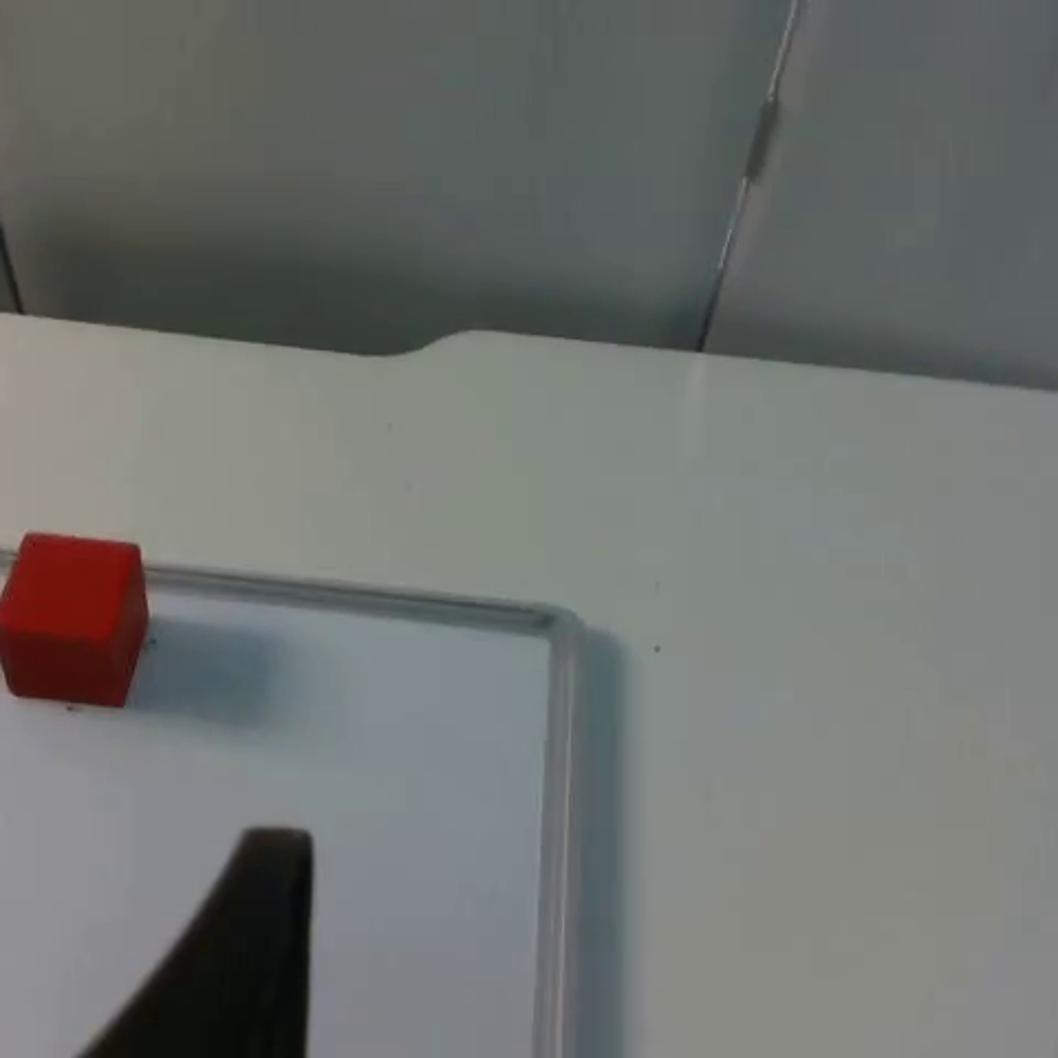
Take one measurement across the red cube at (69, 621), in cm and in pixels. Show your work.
Physical size ≈ 6.8 cm
Edge pixels: (61, 698), (78, 538)
Size in pixels = √((78 − 61)² + (698 − 538)²) = 161 px
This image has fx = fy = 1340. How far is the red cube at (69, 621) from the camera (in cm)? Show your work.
Distance from the camera = focal length × physical size ÷ size in pixels = 1340 × 6.8 ÷ 161 = 56.6 cm
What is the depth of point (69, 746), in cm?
55.6
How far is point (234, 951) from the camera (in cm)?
9.2
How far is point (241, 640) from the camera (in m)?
0.589
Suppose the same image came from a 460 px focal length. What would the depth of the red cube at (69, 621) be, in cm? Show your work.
Distance from the camera = focal length × physical size ÷ size in pixels = 460 × 6.8 ÷ 161 = 19.4 cm
